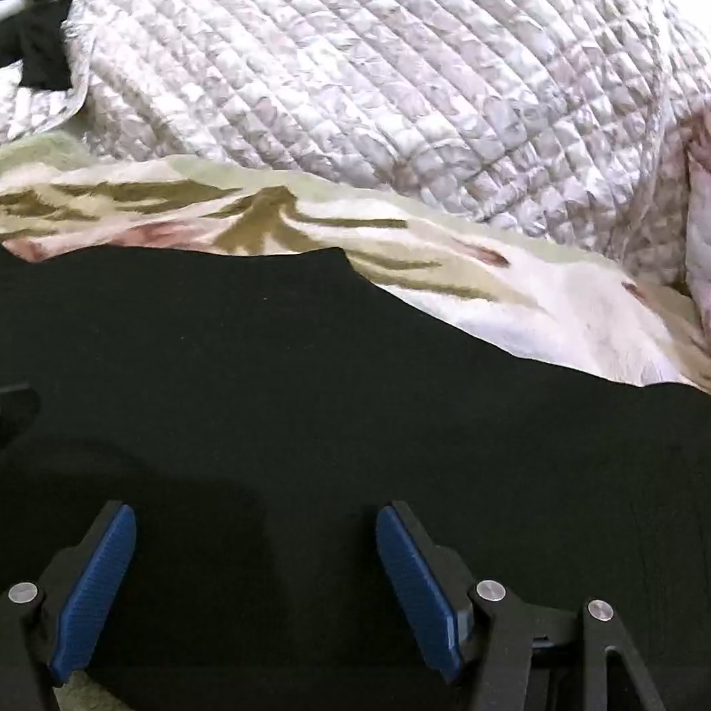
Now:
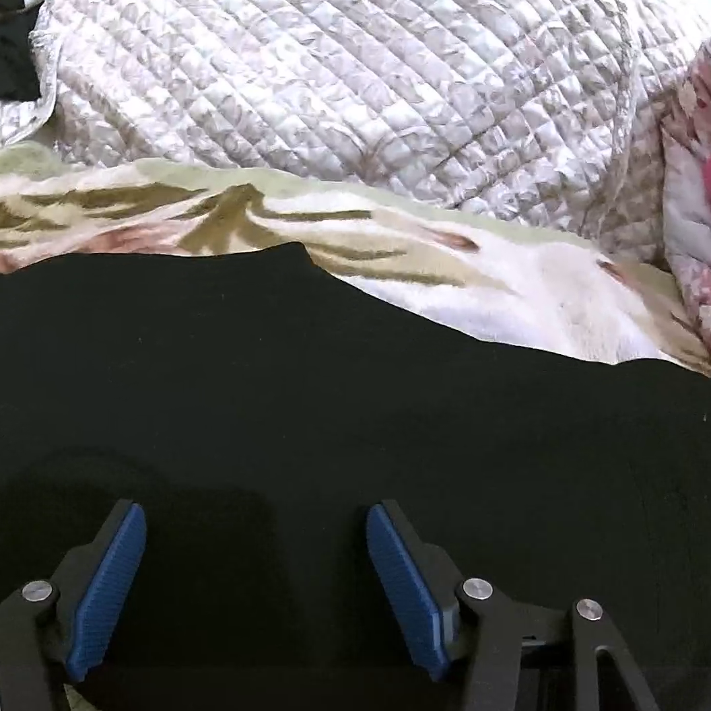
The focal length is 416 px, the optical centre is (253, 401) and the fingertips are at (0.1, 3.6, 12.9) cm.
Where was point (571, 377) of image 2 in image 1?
[596, 395]
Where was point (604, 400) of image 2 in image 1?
[626, 418]
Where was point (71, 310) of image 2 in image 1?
[106, 302]
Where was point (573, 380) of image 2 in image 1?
[597, 398]
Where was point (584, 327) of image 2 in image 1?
[610, 348]
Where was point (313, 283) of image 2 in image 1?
[352, 289]
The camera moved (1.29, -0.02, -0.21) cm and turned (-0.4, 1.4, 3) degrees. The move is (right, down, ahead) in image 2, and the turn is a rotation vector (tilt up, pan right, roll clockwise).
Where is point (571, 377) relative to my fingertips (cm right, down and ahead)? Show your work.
In image 1: (596, 395)
Lens distortion: too large to triangulate
Depth ≈ 14.5 cm
Right of the camera ≈ 14.2 cm
Down from the camera ≈ -1.1 cm
From the fingertips = (right, down, depth) - fingertips = (14.2, -1.1, 14.5) - (0.1, 3.6, 12.9) = (14.1, -4.7, 1.6) cm
Between the fingers? no
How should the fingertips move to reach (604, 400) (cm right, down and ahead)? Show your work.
In image 1: (626, 418)
Lens distortion: too large to triangulate
Depth ≈ 13.2 cm
Right of the camera ≈ 15.3 cm
Down from the camera ≈ -0.1 cm
From the fingertips = (right, down, depth) - fingertips = (15.3, -0.1, 13.2) - (0.1, 3.6, 12.9) = (15.2, -3.7, 0.3) cm
Between the fingers? no
